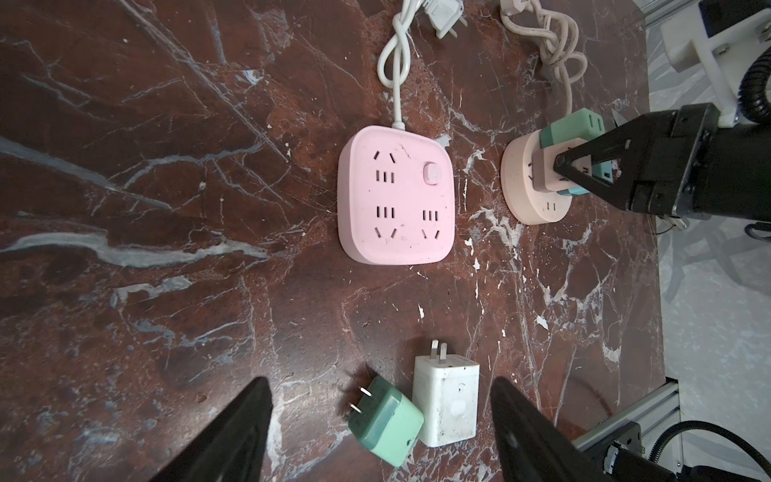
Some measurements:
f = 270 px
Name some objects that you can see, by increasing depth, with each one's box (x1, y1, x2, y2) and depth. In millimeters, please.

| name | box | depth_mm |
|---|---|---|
| green charger | [348, 376, 424, 467] | 196 |
| white charger | [412, 340, 479, 447] | 219 |
| round beige power strip | [501, 130, 572, 225] | 297 |

